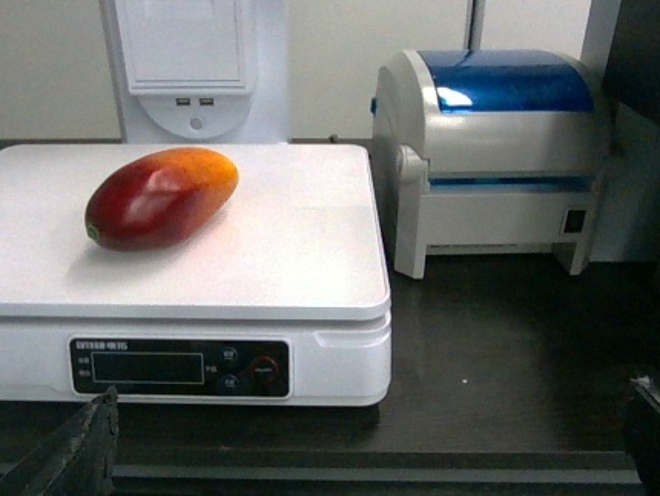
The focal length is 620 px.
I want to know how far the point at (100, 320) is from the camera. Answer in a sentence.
Along the camera's viewing axis, the point at (100, 320) is 36.3 centimetres out.
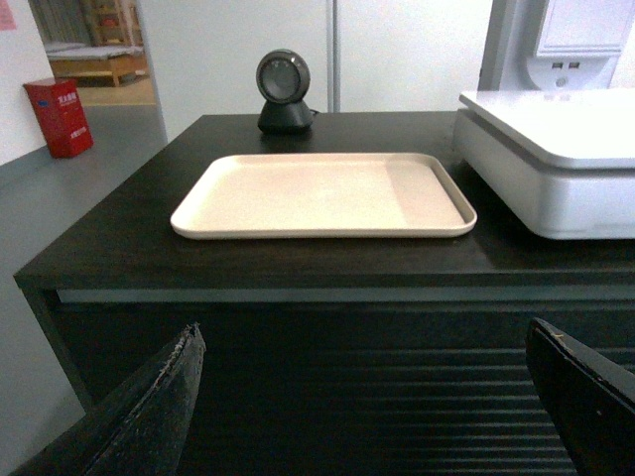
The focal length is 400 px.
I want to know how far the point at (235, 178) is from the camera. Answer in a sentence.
Along the camera's viewing axis, the point at (235, 178) is 52.6 centimetres out.
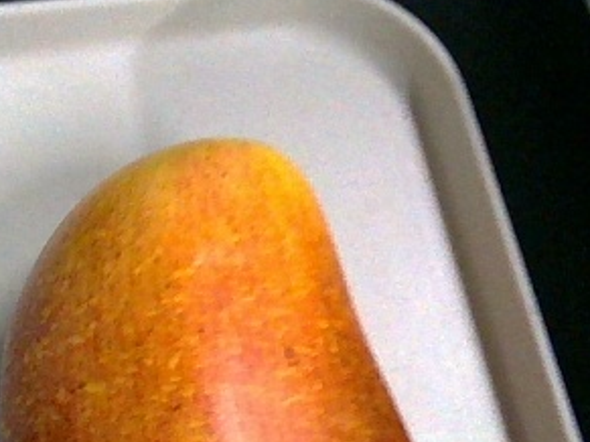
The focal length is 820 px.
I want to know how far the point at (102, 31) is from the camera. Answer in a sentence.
Along the camera's viewing axis, the point at (102, 31) is 18.3 centimetres out.
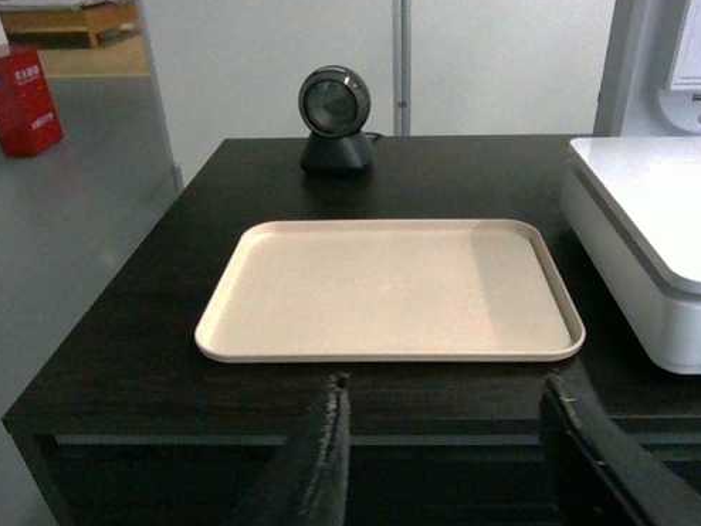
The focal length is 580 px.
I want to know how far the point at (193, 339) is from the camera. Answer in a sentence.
Along the camera's viewing axis, the point at (193, 339) is 47.3 centimetres out.
